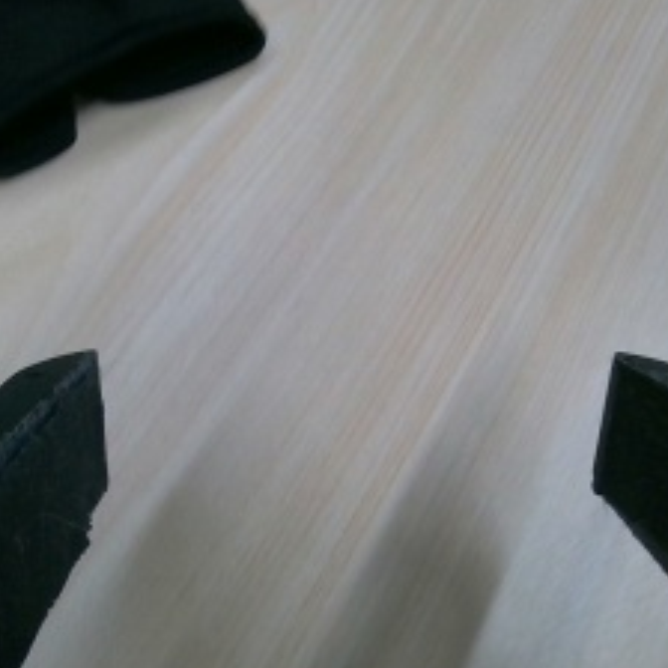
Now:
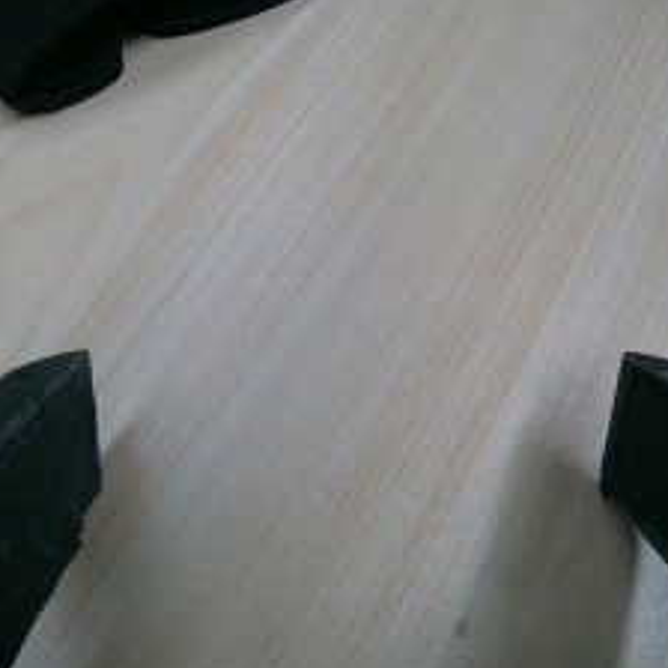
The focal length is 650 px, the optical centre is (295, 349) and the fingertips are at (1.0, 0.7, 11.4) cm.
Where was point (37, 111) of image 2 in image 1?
out of view
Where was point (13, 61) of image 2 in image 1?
out of view
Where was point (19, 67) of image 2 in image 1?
out of view
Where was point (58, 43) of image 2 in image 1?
[15, 116]
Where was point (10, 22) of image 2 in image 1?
out of view
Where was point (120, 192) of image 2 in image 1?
[70, 262]
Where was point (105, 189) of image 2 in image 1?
[56, 259]
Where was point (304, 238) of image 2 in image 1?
[249, 293]
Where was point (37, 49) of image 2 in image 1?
[0, 122]
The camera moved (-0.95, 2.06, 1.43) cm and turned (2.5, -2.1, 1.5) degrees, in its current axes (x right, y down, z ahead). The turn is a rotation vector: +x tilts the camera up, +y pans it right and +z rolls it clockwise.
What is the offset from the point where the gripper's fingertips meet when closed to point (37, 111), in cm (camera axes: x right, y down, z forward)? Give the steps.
Same point in image 1: out of view, so can't triangulate
Estimated depth ~ 14.2 cm
Right of the camera = (x - centre x) * depth / focal length = (37 - 295) * 14.2 / 650 = -5.6 cm
Down from the camera = (y - centre y) * depth / focal length = (111 - 349) * 14.2 / 650 = -5.2 cm
From the fingertips = (right, down, depth) - fingertips = (-5.6, -5.2, 14.2) - (1.0, 0.7, 11.4) = (-6.6, -5.9, 2.8) cm
Between the fingers? no
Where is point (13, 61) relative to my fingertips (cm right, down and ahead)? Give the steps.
Same point in image 1: out of view, so can't triangulate
Estimated depth ~ 13.4 cm
Right of the camera = (x - centre x) * depth / focal length = (13 - 295) * 13.4 / 650 = -5.8 cm
Down from the camera = (y - centre y) * depth / focal length = (61 - 349) * 13.4 / 650 = -5.9 cm
From the fingertips = (right, down, depth) - fingertips = (-5.8, -5.9, 13.4) - (1.0, 0.7, 11.4) = (-6.8, -6.6, 2.0) cm
Between the fingers? no
